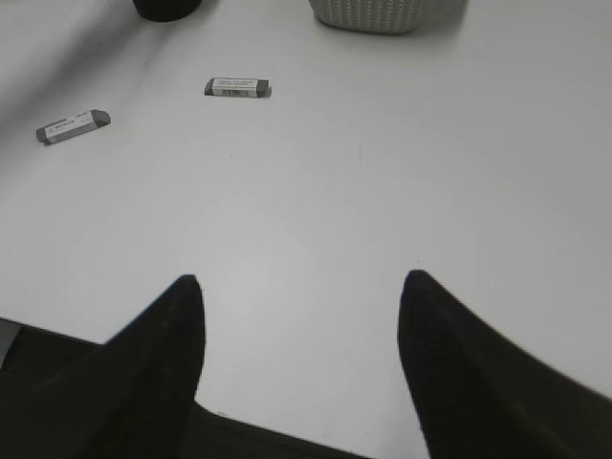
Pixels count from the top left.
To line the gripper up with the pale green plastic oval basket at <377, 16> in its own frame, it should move 8.1cm to the right and 5.6cm up.
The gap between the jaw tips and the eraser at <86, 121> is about 39.6cm.
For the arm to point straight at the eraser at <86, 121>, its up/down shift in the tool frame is 3.3cm down.
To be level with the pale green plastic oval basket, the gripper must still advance 40.6cm.
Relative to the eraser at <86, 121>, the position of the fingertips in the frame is lower.
